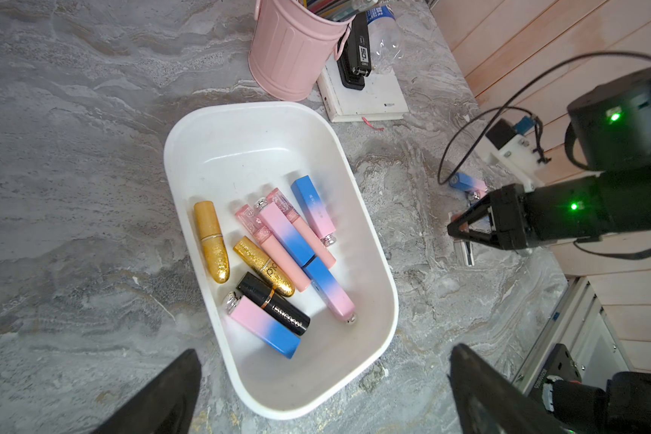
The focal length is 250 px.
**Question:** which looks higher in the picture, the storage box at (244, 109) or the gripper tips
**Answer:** the storage box at (244, 109)

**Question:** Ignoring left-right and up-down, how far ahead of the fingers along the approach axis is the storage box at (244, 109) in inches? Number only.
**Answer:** 7.3

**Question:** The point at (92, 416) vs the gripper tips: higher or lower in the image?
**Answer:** lower

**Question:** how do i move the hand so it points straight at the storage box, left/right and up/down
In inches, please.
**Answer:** 2.9 left, then 2.4 up

